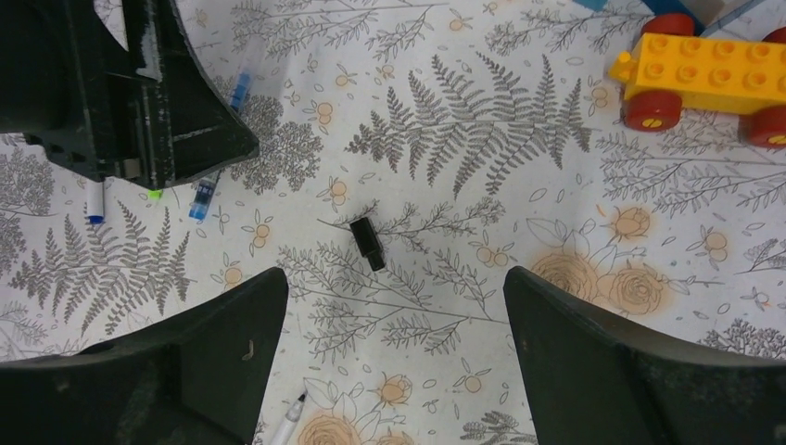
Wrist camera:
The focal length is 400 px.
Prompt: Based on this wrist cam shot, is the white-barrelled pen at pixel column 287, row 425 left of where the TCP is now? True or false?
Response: true

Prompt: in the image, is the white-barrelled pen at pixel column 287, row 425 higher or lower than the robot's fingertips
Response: lower

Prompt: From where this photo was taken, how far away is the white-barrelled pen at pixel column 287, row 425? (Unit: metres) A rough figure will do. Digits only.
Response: 0.25

